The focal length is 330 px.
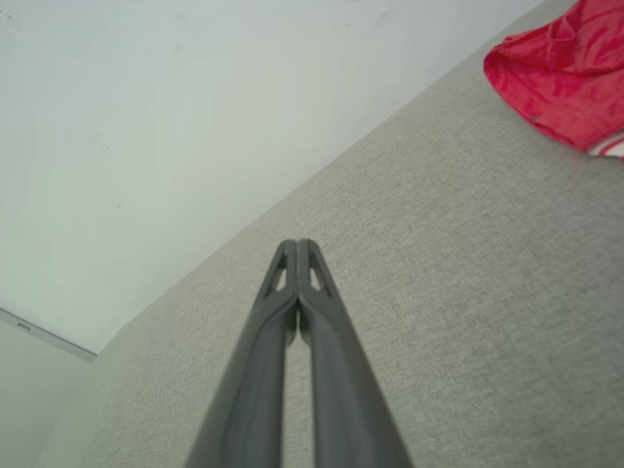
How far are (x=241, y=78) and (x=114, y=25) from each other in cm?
22.5

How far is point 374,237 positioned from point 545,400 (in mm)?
153

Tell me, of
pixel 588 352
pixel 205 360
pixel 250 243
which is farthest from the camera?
pixel 250 243

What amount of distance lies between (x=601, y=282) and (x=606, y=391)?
4.8 cm

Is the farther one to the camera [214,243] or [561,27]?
[214,243]

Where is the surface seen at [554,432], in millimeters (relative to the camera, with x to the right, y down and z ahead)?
(98, 80, 132)

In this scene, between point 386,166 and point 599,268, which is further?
point 386,166

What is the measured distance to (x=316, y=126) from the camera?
0.623 m

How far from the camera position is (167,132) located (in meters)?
0.621

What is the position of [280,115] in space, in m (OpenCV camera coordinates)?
(-0.060, -0.226, 0.609)

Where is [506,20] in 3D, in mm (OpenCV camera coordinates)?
(314, -347, 522)

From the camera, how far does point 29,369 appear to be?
2.983 ft

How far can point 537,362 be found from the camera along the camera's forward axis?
149 millimetres

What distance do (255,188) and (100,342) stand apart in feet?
2.694

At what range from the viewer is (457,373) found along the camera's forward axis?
16.7cm

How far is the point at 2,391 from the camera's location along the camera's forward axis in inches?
32.71

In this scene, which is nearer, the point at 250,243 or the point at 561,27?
the point at 561,27

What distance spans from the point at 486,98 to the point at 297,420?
0.993ft

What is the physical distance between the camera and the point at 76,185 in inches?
27.01

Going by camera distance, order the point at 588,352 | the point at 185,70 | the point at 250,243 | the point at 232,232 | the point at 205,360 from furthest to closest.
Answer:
the point at 232,232, the point at 185,70, the point at 250,243, the point at 205,360, the point at 588,352

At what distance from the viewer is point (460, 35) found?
536 millimetres

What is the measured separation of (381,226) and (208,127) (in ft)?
1.570

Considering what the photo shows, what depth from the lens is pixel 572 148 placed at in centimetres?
20.1
